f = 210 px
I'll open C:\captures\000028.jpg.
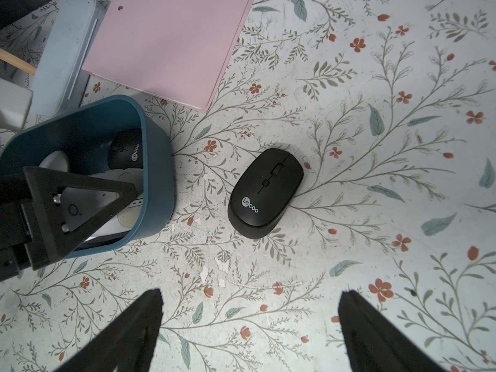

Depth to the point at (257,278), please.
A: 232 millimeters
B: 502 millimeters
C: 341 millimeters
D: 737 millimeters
A
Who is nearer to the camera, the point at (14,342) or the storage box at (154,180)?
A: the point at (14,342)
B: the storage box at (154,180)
B
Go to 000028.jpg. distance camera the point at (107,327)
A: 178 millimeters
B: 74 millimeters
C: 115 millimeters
B
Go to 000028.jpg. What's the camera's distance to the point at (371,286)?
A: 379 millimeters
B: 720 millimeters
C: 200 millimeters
C
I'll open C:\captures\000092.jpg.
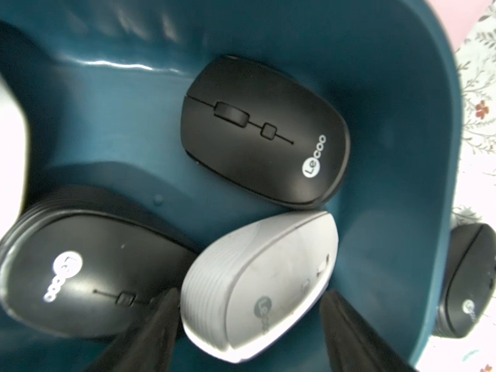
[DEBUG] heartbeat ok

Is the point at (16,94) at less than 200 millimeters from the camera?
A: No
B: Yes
B
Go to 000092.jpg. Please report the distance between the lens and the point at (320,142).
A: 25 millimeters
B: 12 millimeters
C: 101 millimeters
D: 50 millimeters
C
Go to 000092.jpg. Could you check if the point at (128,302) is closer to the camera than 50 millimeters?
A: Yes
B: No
B
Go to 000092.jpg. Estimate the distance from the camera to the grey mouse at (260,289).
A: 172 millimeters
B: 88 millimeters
B
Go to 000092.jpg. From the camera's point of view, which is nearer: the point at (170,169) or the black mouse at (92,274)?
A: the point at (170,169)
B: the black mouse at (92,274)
B
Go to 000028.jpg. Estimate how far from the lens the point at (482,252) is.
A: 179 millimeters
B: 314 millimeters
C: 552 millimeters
A
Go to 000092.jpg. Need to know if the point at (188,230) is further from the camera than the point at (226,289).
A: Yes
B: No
A
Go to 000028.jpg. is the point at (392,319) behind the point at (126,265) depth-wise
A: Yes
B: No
B
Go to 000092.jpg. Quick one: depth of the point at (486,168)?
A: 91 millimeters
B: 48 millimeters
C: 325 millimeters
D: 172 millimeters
D
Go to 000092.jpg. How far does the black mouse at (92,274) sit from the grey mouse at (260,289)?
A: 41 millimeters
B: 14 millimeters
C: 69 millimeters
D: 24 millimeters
C
